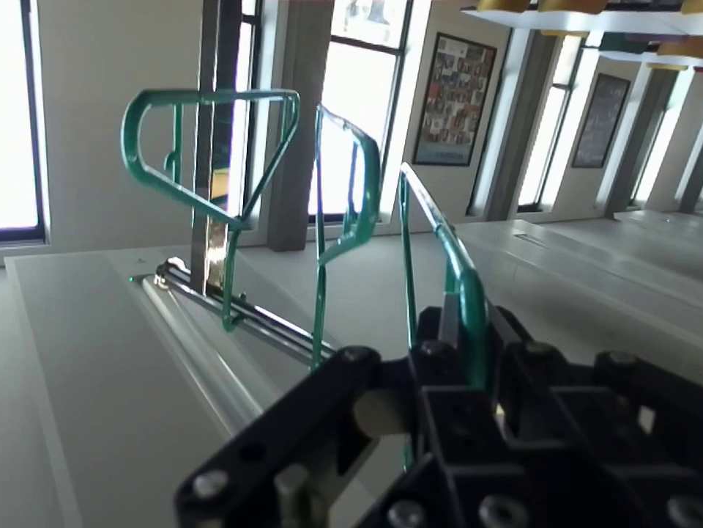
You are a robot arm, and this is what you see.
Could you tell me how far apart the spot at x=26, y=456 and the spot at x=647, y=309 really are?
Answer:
roughly 4.1 meters
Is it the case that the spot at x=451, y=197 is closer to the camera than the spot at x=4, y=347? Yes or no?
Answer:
no
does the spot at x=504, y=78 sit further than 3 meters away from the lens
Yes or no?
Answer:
yes
